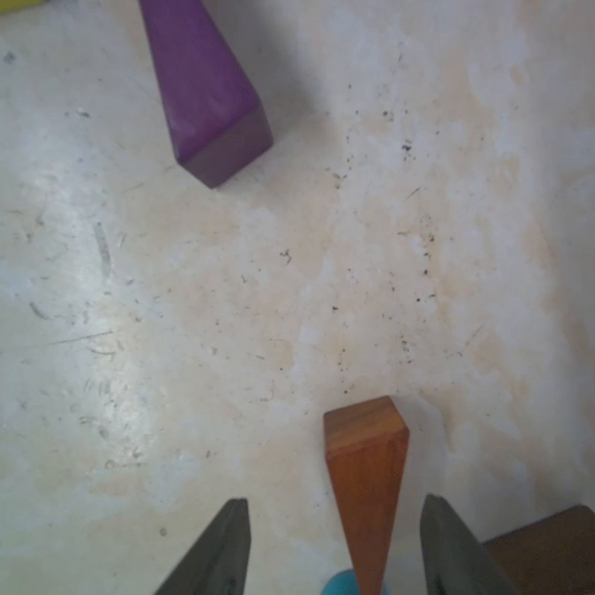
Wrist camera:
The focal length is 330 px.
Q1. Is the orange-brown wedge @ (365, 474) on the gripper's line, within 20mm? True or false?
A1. true

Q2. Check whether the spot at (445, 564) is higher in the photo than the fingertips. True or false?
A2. false

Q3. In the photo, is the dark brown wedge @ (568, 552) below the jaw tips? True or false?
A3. true

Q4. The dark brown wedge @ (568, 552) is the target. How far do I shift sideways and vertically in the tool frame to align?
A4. 8.7cm to the right and 4.3cm down

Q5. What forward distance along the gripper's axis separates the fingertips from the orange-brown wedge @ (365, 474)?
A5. about 0.9cm

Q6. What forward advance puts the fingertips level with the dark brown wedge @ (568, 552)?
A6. about 1.4cm

